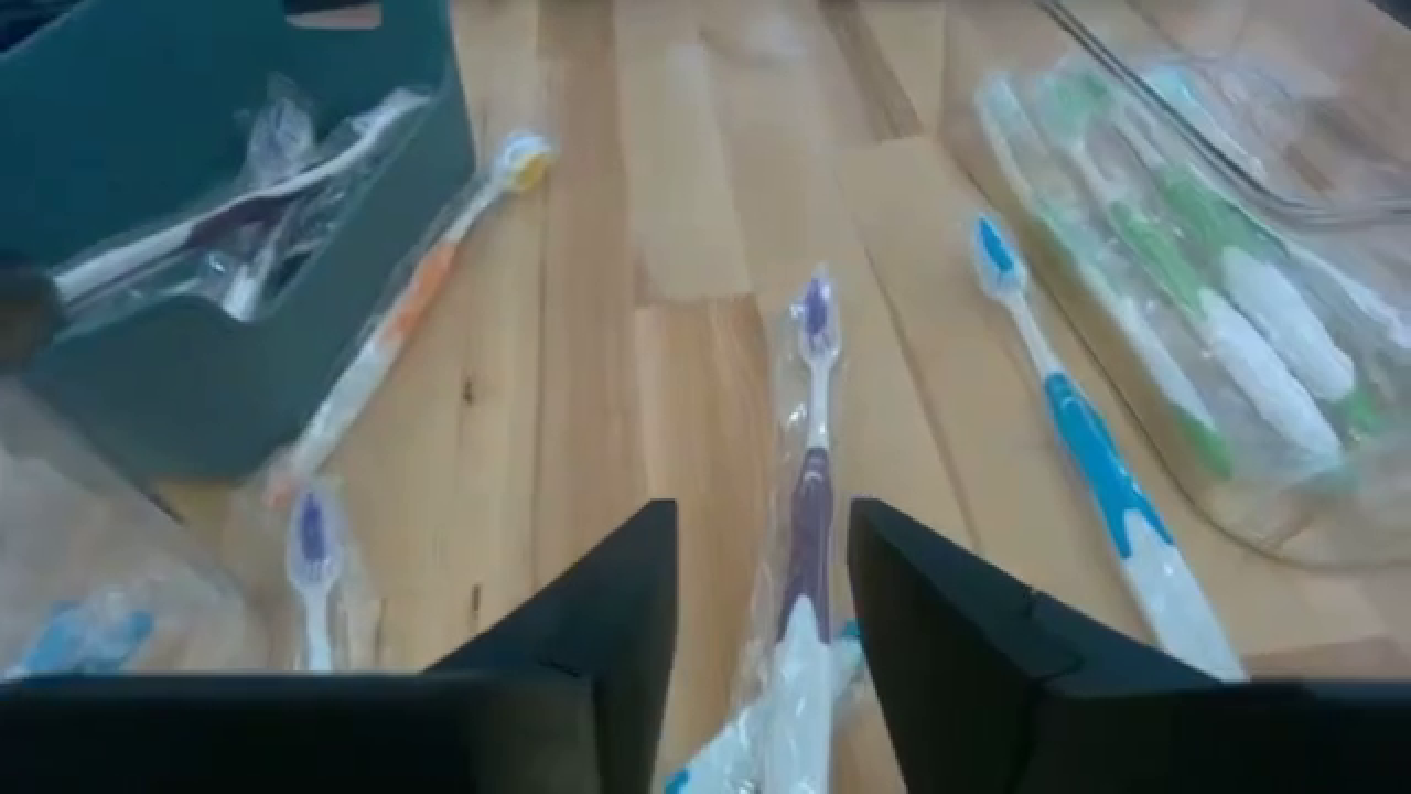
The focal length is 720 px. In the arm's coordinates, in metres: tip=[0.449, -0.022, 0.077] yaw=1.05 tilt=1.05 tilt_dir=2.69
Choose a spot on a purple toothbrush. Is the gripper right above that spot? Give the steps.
Purple toothbrush: at (803, 477)
Spot straight below the gripper: (793, 688)
Gap right in the picture ≈ 0.007 m
Gap up in the picture ≈ 0.062 m
Picture right, in the arm's axes = (cos(yaw), sin(yaw)) = (cos(1.05), sin(1.05)) = (0.498, 0.867)
Picture up, in the arm's axes = (-sin(yaw), cos(yaw)) = (-0.867, 0.498)
Move = gap right × picture right + gap up × picture up = 0.007 × (0.498, 0.867) + 0.062 × (-0.867, 0.498) = (-0.050, 0.037) m
Target = tip + move = (0.449, -0.022) + (-0.050, 0.037) = (0.399, 0.015) m
Length of the move = √((-0.050)² + 0.037²) = 0.062 m
Lined up (within 0.02 m)? 0.062 ≥ 0.02, so no
